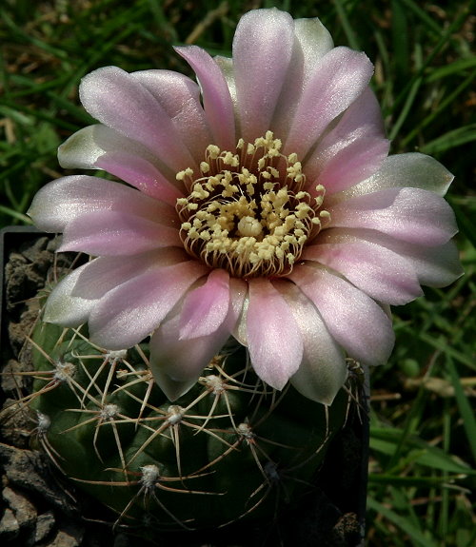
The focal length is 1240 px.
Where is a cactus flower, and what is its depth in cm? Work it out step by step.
Location: (246, 210)
Opposite edges: (32, 203), (455, 225)
Size in the image = √((455 − 32)² + (225 − 203)²) = 424 px
Actual size ≈ 6.3 cm
Distance = focal length × actual size ÷ size in the image = 1240 × 6.3 ÷ 424 = 18.4 cm
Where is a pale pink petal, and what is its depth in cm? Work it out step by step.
Location: (92, 200)
Opposite edges: (33, 202), (174, 209)
Size in the image = √((174 − 33)² + (209 − 202)²) = 141 px
Actual size ≈ 2.1 cm
Distance = focal length × actual size ÷ size in the image = 1240 × 2.1 ÷ 141 = 18.5 cm
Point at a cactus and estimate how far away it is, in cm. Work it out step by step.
Location: (178, 438)
Opposite edges: (21, 400), (318, 466)
Size in the image = √((318 − 21)² + (466 − 400)²) = 304 px
Actual size ≈ 4.8 cm
Distance = focal length × actual size ÷ size in the image = 1240 × 4.8 ÷ 304 = 19.6 cm
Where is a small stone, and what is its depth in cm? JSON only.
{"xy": [44, 526], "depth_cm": 21.0}
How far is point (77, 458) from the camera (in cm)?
19.7
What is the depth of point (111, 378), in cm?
19.2
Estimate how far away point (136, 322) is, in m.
0.171
